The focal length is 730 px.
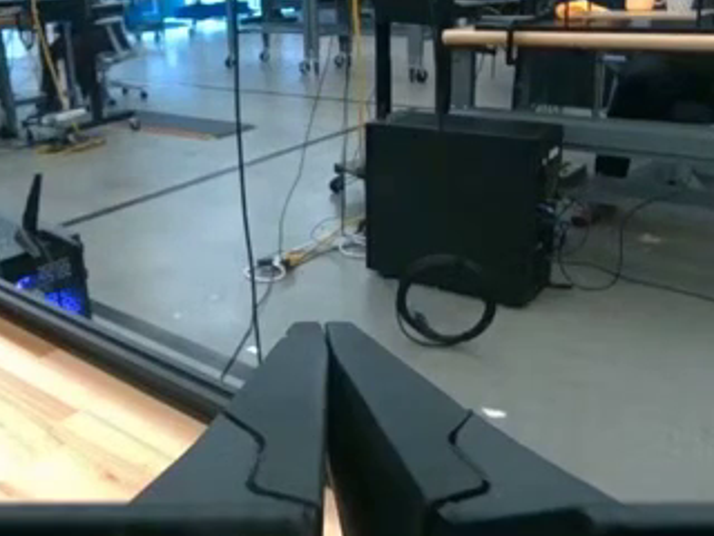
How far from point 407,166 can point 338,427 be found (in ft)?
7.935

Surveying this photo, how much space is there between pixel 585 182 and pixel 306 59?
3048 millimetres

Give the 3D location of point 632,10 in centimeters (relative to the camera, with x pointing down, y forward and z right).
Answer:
(-92.8, 266.9, 97.6)

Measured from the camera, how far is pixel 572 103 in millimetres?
3083

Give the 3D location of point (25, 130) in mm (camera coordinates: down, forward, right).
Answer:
(-894, 4422, -2164)

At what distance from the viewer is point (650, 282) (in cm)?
272.7

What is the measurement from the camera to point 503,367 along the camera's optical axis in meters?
2.178

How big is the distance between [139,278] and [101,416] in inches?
90.55

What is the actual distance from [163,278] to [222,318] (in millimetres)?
415

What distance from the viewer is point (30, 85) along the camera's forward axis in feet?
15.527

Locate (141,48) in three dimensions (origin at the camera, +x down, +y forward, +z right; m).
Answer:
(-1.749, 5.470, -1.714)

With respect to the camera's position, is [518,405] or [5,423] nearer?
[5,423]

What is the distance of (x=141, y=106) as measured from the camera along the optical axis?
5175 millimetres

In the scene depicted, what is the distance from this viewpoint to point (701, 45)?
2.258 meters

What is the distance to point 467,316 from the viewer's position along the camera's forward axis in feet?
7.951

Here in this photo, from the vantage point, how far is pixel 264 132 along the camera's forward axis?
15.096 ft

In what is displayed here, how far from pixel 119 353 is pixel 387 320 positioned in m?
1.914

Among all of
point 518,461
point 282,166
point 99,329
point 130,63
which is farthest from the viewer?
point 130,63

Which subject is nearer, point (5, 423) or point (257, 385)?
point (257, 385)

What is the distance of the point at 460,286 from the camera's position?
2.526 m

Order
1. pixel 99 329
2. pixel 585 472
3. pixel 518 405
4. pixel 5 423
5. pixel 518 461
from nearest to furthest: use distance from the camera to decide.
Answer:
pixel 518 461 < pixel 5 423 < pixel 99 329 < pixel 585 472 < pixel 518 405

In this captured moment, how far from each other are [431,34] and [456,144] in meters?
0.900
